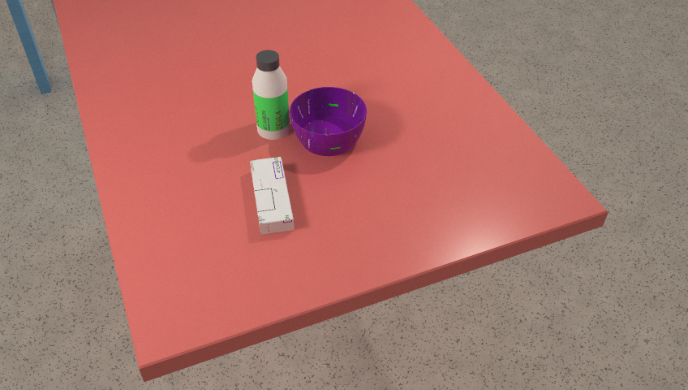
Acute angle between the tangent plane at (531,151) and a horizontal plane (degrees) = 0
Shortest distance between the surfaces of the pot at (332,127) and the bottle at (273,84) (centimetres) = 0.5
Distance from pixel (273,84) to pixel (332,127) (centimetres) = 11.8
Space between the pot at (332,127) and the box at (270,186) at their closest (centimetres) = 3.9
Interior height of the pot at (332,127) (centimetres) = 4.5
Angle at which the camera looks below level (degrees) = 45
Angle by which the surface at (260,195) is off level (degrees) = 0
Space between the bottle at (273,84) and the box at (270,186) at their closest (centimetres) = 5.9
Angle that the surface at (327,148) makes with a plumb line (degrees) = 16
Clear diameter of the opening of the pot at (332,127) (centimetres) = 10.1
